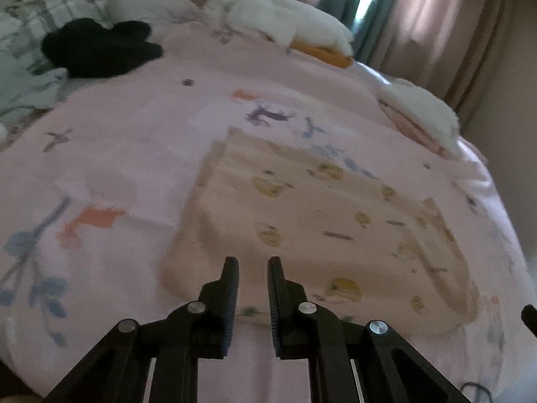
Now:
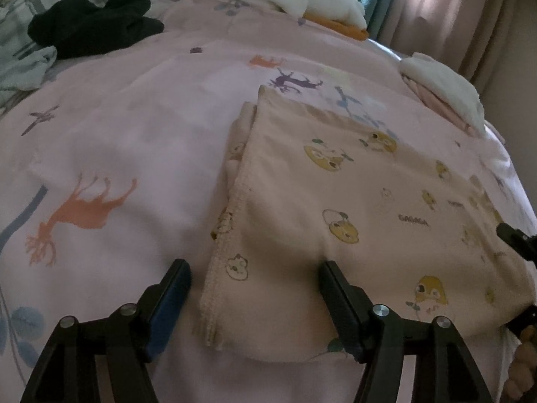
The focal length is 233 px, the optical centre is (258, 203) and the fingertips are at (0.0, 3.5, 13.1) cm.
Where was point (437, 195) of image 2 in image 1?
[375, 215]
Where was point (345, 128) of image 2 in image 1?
[298, 160]
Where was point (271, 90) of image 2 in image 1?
[239, 130]
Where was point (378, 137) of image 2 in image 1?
[327, 167]
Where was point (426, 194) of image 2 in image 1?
[360, 215]
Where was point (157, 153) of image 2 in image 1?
[149, 179]
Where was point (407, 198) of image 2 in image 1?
[339, 218]
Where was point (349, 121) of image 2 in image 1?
[303, 154]
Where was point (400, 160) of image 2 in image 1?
[343, 186]
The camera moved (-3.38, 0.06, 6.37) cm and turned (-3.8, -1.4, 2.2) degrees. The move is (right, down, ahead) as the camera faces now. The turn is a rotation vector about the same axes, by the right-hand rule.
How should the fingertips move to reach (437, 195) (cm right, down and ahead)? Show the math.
In image 1: (375, 215)
Lens distortion: too large to triangulate
Depth ≈ 17.7 cm
Right of the camera ≈ 17.5 cm
Down from the camera ≈ -0.8 cm
From the fingertips = (right, down, depth) − fingertips = (17.5, -0.8, 17.7) − (0.0, 3.5, 13.1) = (17.5, -4.3, 4.6) cm
Between the fingers? no
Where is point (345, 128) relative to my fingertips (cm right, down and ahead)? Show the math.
In image 1: (298, 160)
Lens distortion: too large to triangulate
Depth ≈ 20.8 cm
Right of the camera ≈ 8.6 cm
Down from the camera ≈ -7.3 cm
From the fingertips = (right, down, depth) − fingertips = (8.6, -7.3, 20.8) − (0.0, 3.5, 13.1) = (8.6, -10.8, 7.7) cm
Between the fingers? no
